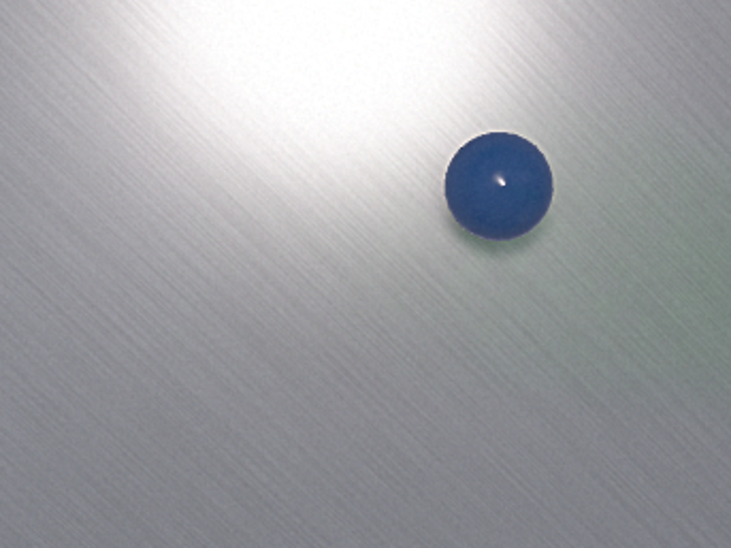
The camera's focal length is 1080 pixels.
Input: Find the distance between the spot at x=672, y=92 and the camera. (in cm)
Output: 37 centimeters
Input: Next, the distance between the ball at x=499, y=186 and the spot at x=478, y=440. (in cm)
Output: 10 centimeters
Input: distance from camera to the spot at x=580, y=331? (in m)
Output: 0.37 meters
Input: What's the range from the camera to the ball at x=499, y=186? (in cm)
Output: 33 centimeters
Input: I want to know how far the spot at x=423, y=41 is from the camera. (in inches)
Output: 14 inches
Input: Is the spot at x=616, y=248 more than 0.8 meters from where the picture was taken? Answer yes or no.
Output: no
